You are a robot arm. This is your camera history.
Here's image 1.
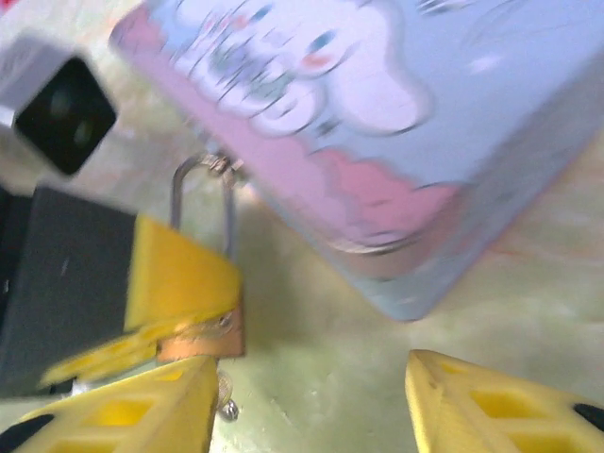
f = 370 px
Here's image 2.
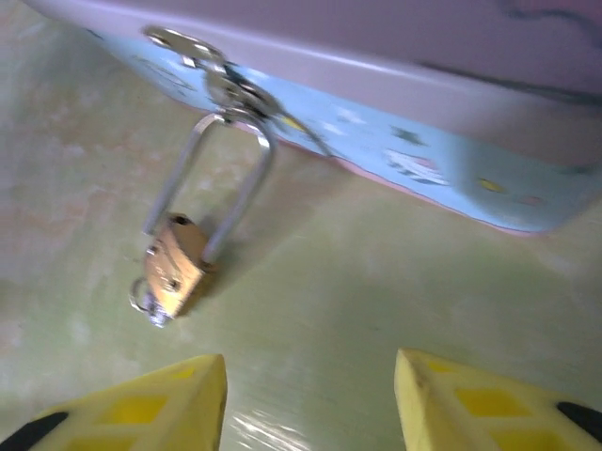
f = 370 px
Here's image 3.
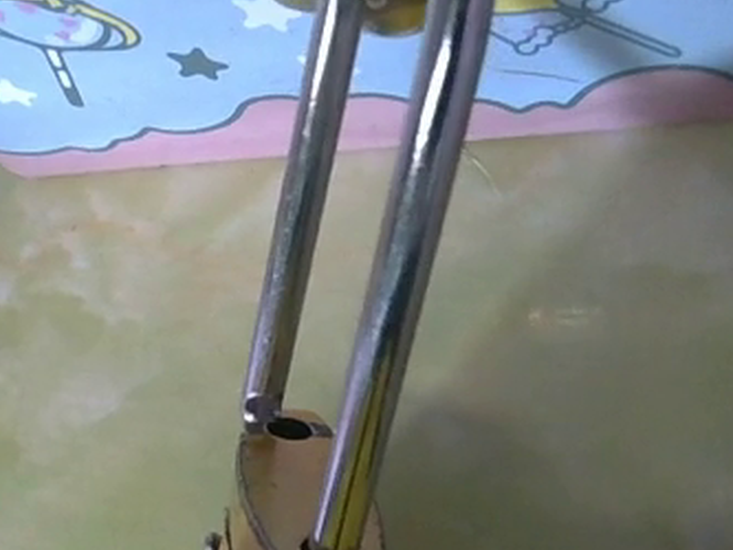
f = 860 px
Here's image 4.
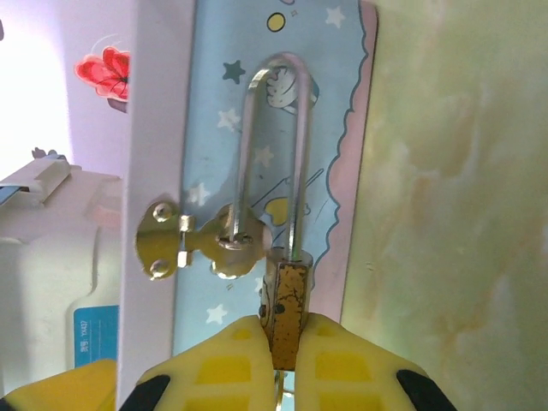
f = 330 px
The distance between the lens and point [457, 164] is 8.0 centimeters.
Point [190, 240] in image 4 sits 9.9 centimeters from the camera.
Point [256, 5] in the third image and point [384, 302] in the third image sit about 4.2 centimeters from each other.
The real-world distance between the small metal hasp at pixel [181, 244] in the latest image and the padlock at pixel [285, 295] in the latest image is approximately 3.6 centimeters.
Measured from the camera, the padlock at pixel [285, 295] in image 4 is 8.4 centimeters away.
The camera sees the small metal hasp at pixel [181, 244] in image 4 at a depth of 9.9 centimeters.
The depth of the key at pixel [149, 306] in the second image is 14.9 centimeters.
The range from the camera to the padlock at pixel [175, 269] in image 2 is 13.1 centimeters.
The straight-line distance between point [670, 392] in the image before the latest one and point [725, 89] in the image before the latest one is 3.3 centimeters.
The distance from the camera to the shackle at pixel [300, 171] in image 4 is 9.5 centimeters.
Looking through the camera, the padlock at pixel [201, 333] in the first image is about 12.4 centimeters away.
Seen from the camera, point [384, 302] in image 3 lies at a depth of 6.3 centimeters.
